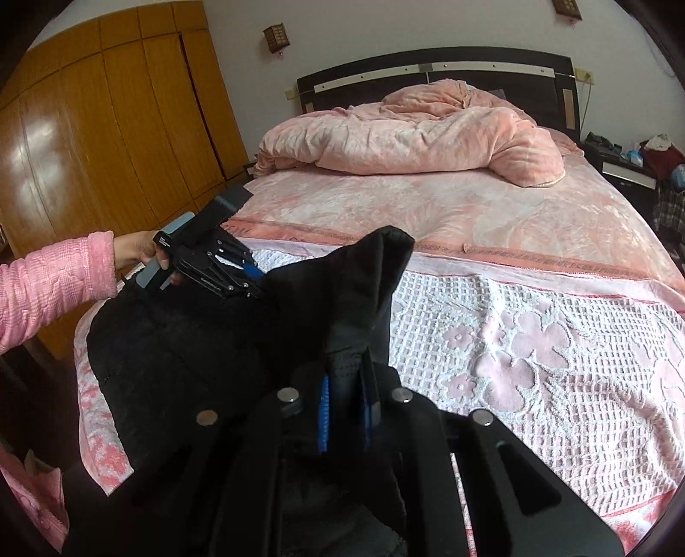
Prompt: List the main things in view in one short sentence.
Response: A bed with pink bedding, a wooden wardrobe, a black garment, wall lamps, a cluttered bedside table, and a person's arm in a pink sleeve holding a gripper.

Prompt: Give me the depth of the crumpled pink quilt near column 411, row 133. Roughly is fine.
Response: 0.8 m

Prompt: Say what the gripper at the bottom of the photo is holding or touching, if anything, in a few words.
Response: Black fabric

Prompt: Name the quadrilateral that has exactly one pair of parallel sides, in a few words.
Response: A trapezoid (or trapezium)

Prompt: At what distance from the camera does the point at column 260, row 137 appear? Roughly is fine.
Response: 2.3 m

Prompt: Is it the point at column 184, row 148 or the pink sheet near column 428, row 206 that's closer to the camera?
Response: the pink sheet near column 428, row 206

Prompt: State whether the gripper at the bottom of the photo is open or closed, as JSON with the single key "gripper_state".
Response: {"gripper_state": "closed"}

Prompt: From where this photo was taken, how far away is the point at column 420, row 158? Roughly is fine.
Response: 0.8 m

